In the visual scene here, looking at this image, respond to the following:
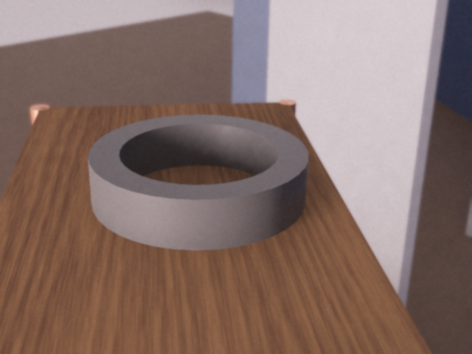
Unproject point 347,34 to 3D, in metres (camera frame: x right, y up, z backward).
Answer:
(0.213, 0.272, -1.342)

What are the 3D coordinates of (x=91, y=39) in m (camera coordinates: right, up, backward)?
(-1.093, 1.042, -5.342)

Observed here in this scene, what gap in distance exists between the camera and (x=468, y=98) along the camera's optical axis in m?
3.804

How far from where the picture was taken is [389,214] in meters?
1.390

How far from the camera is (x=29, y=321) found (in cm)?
25.3

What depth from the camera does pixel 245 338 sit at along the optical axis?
0.246 m

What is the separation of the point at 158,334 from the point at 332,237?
0.100 metres

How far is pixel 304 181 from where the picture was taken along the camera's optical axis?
1.065 ft

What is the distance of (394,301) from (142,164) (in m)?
0.155

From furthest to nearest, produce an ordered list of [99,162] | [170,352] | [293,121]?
1. [293,121]
2. [99,162]
3. [170,352]

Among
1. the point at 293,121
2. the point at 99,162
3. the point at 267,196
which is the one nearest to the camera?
the point at 267,196

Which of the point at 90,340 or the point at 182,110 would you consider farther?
the point at 182,110

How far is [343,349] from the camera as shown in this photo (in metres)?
0.241

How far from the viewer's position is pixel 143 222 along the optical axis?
11.81 inches

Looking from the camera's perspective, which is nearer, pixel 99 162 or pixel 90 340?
pixel 90 340

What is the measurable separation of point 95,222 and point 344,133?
113.5 centimetres

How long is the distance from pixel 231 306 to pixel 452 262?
2.346 metres

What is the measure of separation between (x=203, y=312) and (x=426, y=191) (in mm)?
2857

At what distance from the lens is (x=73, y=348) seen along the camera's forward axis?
240 mm

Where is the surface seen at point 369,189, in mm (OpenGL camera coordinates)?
(268, -26, -1410)

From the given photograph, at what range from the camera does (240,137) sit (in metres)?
0.369

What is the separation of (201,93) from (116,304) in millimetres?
3956

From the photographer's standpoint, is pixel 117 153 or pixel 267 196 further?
pixel 117 153
